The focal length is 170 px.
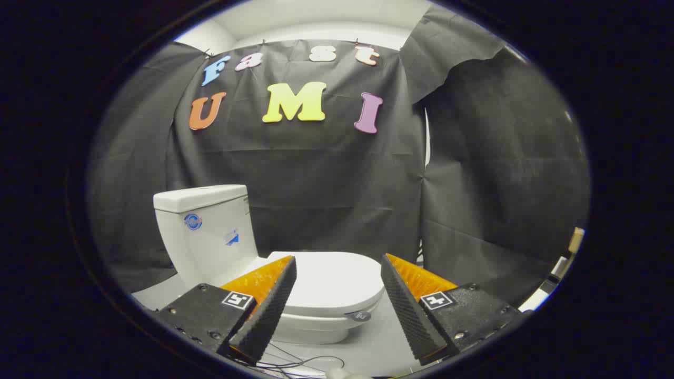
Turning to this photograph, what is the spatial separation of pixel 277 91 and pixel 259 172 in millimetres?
627

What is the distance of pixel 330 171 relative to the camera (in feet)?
3.482

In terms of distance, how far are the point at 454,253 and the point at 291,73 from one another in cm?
157.1

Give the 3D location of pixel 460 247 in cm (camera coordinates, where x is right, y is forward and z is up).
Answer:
(54.9, 60.1, -29.2)

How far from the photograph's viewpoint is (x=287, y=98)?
876 millimetres

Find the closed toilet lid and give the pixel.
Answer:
(334, 281)

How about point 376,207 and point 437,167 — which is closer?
point 437,167

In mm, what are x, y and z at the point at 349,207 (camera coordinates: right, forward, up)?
(54, 1146, -120)

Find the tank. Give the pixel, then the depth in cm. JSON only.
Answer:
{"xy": [202, 231], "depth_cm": 31.6}

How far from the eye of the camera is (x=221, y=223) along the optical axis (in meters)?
0.409

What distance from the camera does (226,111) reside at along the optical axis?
0.831 m

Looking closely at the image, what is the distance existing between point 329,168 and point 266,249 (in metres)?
0.841

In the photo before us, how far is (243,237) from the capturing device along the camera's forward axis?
53.0 cm

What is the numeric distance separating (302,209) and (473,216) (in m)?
0.994

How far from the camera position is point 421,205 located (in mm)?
984

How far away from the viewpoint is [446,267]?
657 millimetres

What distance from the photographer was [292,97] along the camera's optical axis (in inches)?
34.54

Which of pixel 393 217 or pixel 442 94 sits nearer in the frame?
pixel 442 94
